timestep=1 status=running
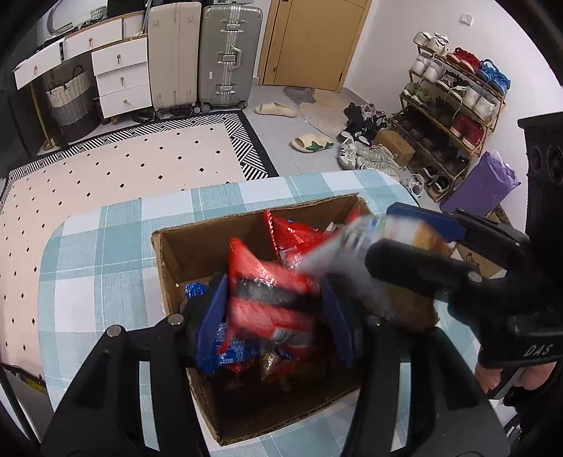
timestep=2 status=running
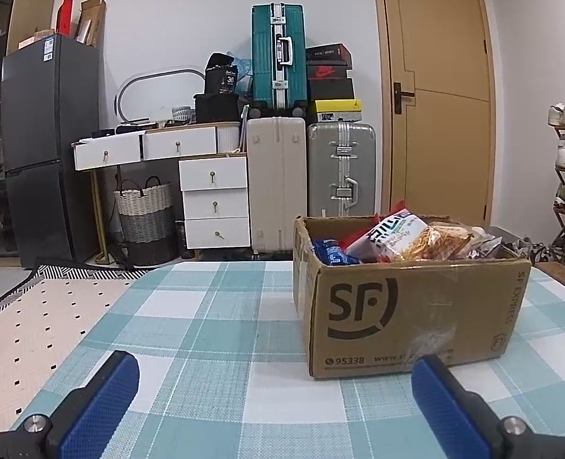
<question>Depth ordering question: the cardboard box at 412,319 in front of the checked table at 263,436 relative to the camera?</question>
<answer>no</answer>
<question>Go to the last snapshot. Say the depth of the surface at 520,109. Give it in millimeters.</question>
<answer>about 2063 millimetres</answer>
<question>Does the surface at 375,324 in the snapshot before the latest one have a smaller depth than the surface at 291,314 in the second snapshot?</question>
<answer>yes</answer>
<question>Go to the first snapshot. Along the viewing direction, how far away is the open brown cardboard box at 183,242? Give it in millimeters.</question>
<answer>about 187 millimetres</answer>
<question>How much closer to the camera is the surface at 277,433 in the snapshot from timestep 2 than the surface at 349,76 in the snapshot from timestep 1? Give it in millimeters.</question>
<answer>1928 millimetres</answer>
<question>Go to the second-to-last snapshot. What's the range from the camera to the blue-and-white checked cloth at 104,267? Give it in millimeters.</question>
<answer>about 223 millimetres</answer>
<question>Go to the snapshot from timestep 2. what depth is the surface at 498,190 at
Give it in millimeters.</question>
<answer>about 2435 millimetres</answer>
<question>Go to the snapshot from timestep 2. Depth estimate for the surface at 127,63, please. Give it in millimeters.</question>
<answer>about 2119 millimetres</answer>
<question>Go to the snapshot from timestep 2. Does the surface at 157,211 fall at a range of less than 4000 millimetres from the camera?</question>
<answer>yes</answer>
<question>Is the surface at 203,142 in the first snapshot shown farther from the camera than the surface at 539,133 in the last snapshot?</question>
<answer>no</answer>
